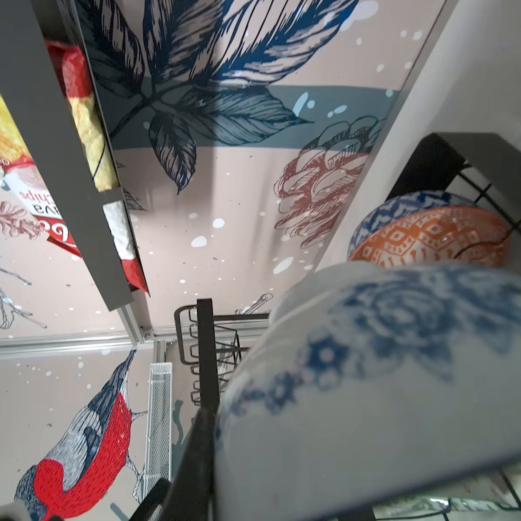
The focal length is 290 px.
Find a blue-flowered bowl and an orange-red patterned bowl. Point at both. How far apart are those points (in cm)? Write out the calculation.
Blue-flowered bowl: pixel (427, 199), depth ≈ 21.4 cm
Orange-red patterned bowl: pixel (447, 234), depth ≈ 20.9 cm
Gap in the image plane ≈ 2.6 cm
Depth gap = 21.4 - 20.9 = 0.5 cm
Total distance = sqrt(gap in the image plane^2 + depth gap^2) = sqrt(2.6^2 + 0.5^2) = 2.6 cm
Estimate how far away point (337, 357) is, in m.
0.059
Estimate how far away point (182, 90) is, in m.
0.364
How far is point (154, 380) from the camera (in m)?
0.705
